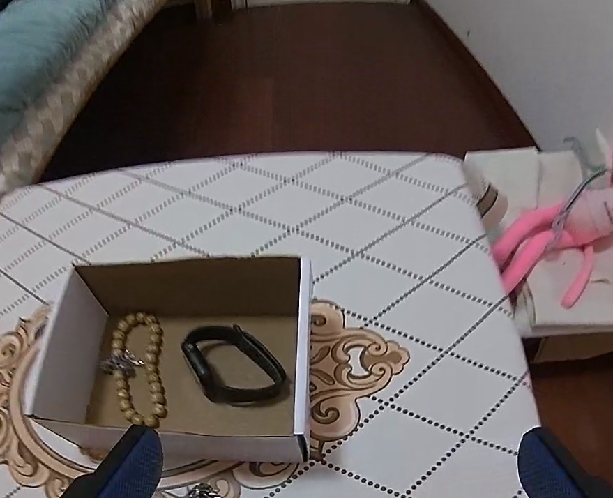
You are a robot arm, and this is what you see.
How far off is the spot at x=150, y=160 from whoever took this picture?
120.5 centimeters.

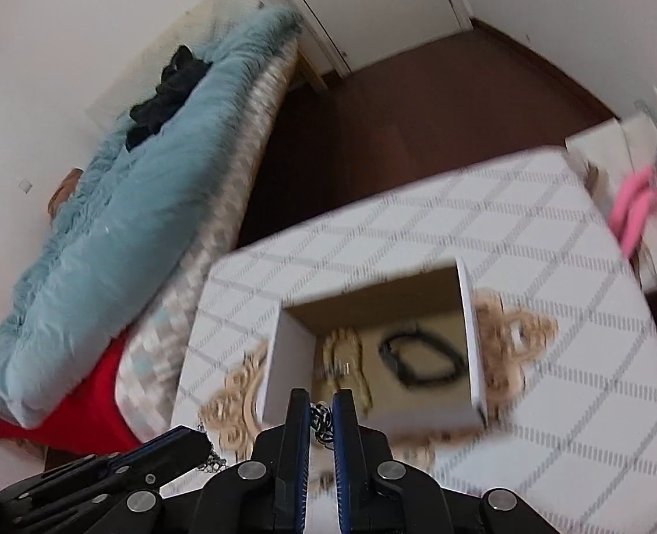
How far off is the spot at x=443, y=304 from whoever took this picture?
31.9 centimeters.

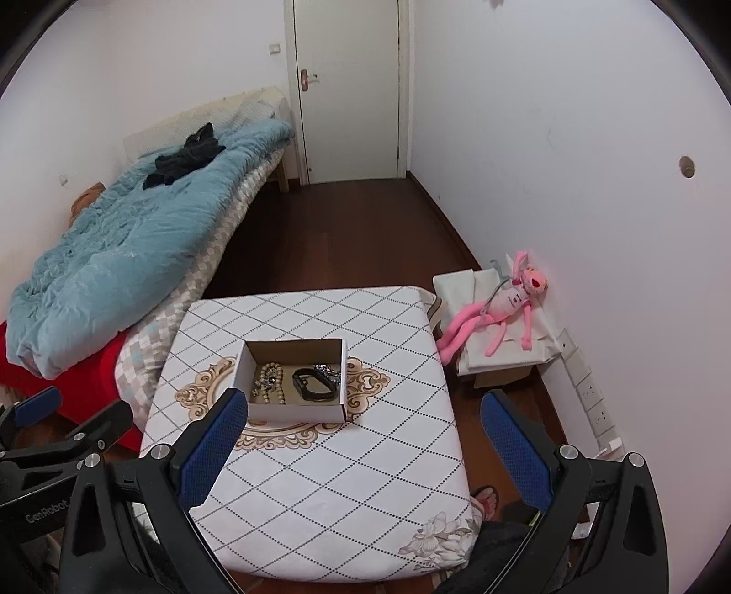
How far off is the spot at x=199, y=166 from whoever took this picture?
122.6 centimeters.

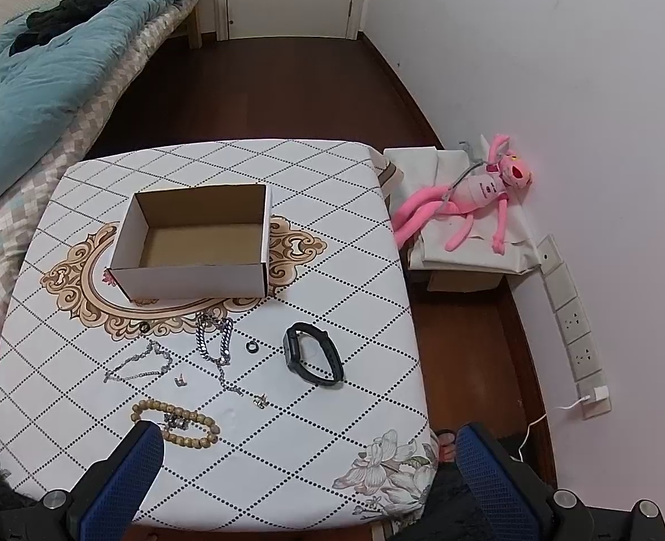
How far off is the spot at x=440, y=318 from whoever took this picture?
93.3 centimeters.

